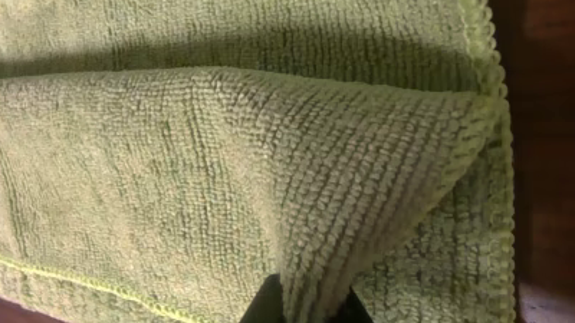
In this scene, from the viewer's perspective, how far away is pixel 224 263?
12.4cm

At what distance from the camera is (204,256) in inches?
4.98

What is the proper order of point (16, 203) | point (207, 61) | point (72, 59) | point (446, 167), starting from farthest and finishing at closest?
point (16, 203) > point (72, 59) > point (207, 61) > point (446, 167)

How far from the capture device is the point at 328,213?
3.15 inches

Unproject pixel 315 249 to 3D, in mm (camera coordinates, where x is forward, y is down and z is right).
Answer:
(80, 15, 5)

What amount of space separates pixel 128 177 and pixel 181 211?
20 millimetres

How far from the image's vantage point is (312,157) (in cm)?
8.2

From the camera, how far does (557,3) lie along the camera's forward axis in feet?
0.263

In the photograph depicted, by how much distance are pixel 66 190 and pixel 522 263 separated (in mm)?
133

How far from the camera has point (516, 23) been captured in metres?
0.084

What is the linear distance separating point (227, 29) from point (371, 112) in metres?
0.050

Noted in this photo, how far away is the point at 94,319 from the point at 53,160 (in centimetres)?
5.8

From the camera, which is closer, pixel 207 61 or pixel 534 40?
pixel 534 40

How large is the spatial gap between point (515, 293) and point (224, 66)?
0.084 meters

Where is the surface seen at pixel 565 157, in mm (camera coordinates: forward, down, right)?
(85, -1, 52)

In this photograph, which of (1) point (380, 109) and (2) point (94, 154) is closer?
(1) point (380, 109)

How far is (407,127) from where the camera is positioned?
79 millimetres

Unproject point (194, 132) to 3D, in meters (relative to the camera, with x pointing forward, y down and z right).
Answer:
(0.112, -0.007, -0.022)

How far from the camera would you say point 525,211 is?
0.091 meters

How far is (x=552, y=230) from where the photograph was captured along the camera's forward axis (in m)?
0.089

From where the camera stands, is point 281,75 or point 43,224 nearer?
point 281,75

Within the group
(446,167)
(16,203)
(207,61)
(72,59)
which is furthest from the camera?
(16,203)

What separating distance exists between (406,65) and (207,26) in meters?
0.053
